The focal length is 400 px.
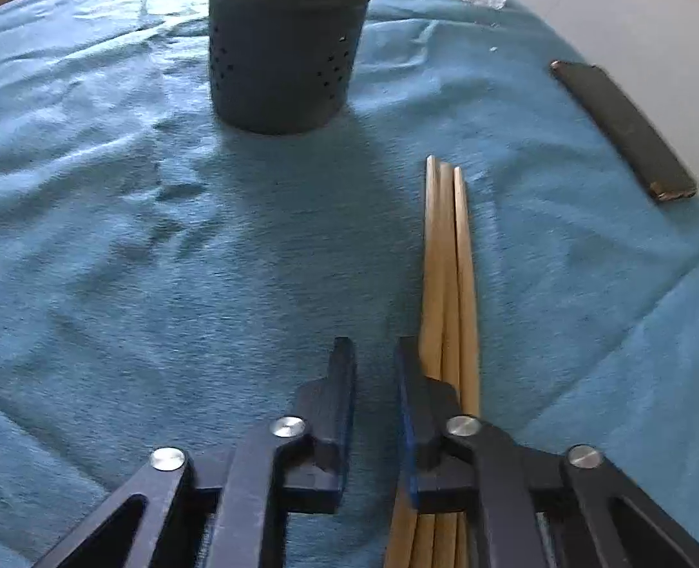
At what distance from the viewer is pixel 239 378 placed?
128mm

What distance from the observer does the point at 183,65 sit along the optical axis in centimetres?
19.8

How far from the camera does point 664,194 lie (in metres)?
0.217

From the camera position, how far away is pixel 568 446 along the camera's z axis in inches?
5.20

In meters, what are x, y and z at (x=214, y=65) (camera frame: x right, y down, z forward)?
(-0.065, -0.100, 0.157)

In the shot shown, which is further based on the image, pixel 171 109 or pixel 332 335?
pixel 171 109

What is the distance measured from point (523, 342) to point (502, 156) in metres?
0.111

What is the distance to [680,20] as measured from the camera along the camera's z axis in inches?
10.38

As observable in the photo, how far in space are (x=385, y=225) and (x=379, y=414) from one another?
7.9cm

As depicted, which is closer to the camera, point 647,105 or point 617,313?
point 617,313

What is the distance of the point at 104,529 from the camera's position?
0.168 ft

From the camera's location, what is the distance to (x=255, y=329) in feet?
0.449

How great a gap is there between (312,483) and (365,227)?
114mm

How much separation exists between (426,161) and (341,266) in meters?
0.076

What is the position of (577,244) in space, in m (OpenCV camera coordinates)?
(0.120, -0.019, 0.184)

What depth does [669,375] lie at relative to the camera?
15.3 cm

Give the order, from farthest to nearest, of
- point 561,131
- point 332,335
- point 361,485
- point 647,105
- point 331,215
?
point 647,105 → point 561,131 → point 331,215 → point 332,335 → point 361,485

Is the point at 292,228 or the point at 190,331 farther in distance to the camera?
the point at 292,228

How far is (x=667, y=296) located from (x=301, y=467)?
22.3 cm

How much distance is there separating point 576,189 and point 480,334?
12.7cm

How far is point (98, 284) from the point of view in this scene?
0.433 ft

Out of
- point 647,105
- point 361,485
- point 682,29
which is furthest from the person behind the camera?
point 647,105

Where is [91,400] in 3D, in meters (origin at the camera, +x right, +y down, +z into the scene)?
(-0.090, 0.043, 0.113)
